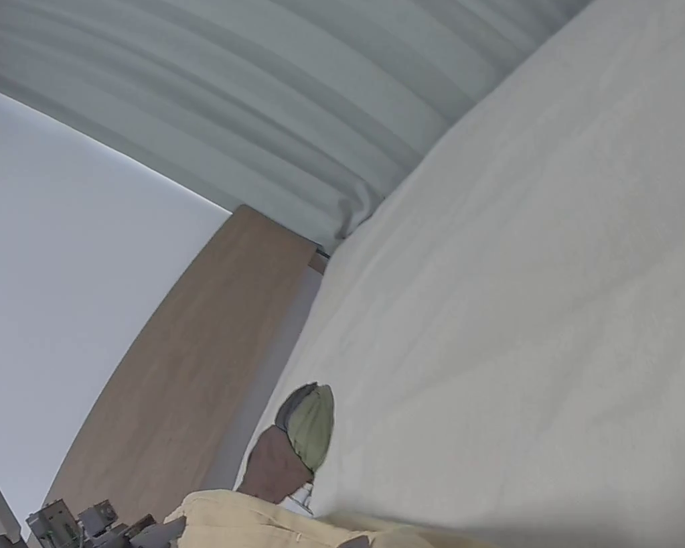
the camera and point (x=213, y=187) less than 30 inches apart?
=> no
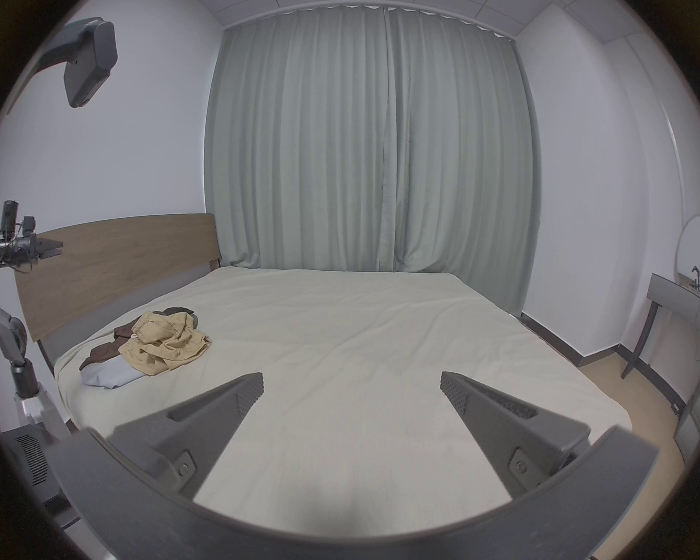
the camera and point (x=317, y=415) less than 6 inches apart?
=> no
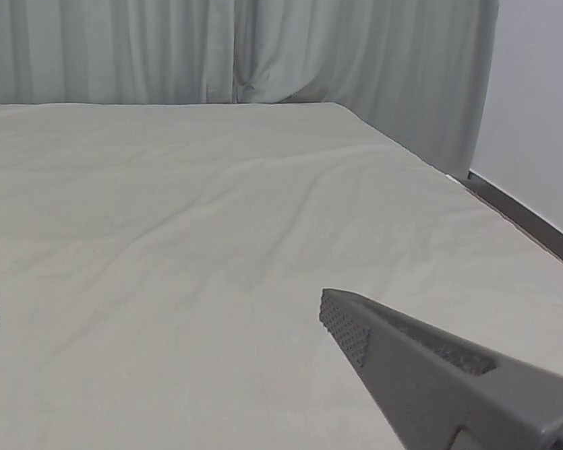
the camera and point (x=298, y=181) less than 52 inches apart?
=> yes
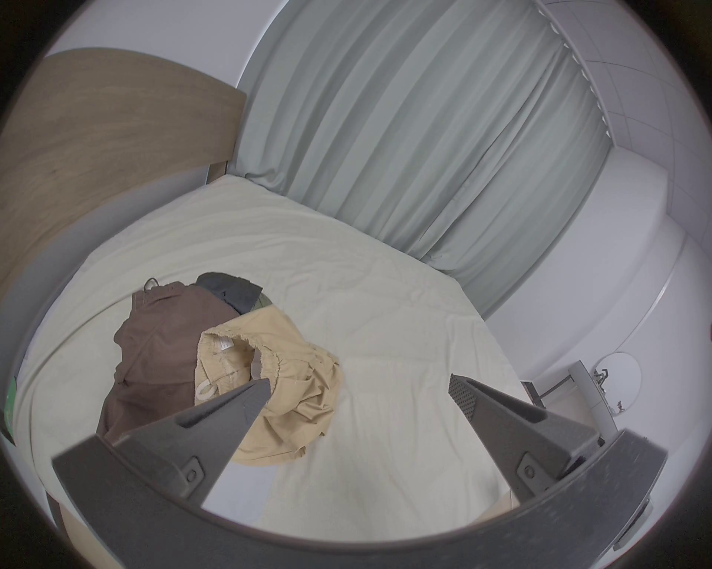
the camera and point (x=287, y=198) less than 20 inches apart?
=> no
